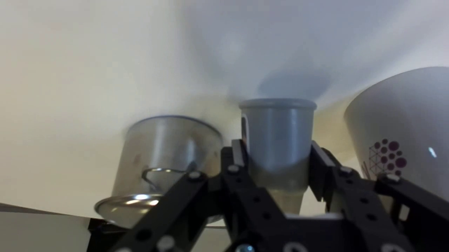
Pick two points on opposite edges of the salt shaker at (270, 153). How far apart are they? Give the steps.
Physical span ~ 3.6 cm
Edges: (247, 151), (308, 157)
Span in the image = sqrt((308 - 247)**2 + (157 - 151)**2) = 61 px
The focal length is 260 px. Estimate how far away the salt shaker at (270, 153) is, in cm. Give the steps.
Distance from the camera = focal length * physical span / span in the image = 260 * 3.6 / 61 = 15.3 cm
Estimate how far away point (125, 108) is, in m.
0.198
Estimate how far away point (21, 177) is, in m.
0.316
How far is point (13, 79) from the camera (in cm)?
17.0
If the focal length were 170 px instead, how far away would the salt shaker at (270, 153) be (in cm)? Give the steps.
Distance from the camera = focal length * physical span / span in the image = 170 * 3.6 / 61 = 10.0 cm
